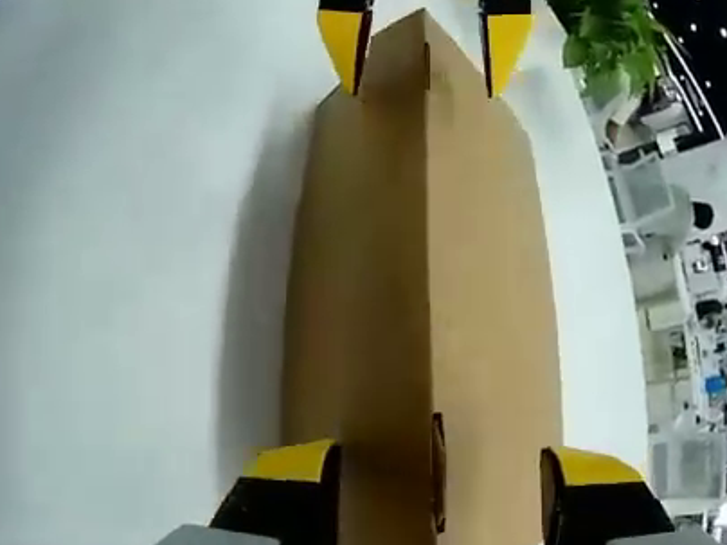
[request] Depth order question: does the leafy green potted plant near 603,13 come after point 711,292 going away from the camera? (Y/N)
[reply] N
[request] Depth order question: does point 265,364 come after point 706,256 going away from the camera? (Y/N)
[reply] N
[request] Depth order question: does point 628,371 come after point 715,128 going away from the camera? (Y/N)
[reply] N
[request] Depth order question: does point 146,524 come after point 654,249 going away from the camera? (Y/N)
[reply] N
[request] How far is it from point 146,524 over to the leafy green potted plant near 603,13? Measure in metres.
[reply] approximately 0.78 m
